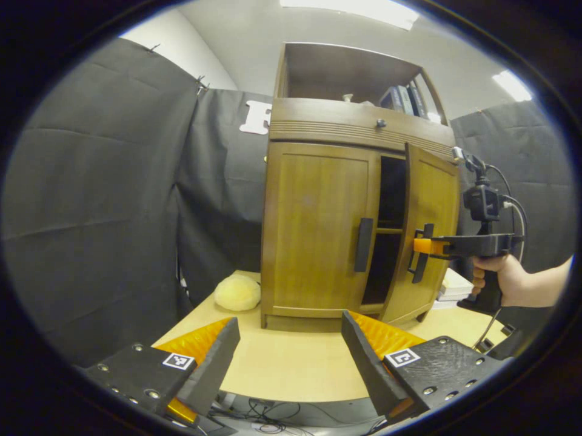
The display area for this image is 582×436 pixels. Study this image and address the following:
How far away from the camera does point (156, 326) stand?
25.30 inches

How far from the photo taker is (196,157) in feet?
2.988

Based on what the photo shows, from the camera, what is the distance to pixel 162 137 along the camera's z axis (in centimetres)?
72.4

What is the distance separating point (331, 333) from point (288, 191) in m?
0.549

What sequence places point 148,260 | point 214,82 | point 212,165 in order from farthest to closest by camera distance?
point 214,82 → point 212,165 → point 148,260

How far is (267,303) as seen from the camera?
0.513 meters

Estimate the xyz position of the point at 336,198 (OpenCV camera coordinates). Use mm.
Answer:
(112, -54, 468)

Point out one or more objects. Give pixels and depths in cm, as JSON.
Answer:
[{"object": "wooden shoe cabinet", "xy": [324, 181], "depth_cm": 46.4}, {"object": "light table", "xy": [293, 363], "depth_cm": 39.7}, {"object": "knob", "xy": [380, 124], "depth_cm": 42.3}, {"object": "black bar handle", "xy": [364, 243], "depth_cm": 44.6}, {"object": "pale yellow fluffy ball", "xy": [237, 292], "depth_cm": 61.4}]

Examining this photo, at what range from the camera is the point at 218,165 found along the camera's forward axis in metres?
0.956

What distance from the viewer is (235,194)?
3.174 ft

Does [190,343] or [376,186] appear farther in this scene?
[376,186]

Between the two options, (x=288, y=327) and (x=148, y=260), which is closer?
(x=288, y=327)

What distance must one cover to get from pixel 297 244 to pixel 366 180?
0.255m

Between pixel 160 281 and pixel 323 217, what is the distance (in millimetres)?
825

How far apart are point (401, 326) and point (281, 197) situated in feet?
2.222

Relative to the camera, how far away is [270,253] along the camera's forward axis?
48.6 cm

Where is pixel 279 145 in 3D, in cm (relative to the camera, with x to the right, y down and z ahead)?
(-2.9, -20.6, 45.4)

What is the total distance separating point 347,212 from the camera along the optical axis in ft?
1.543
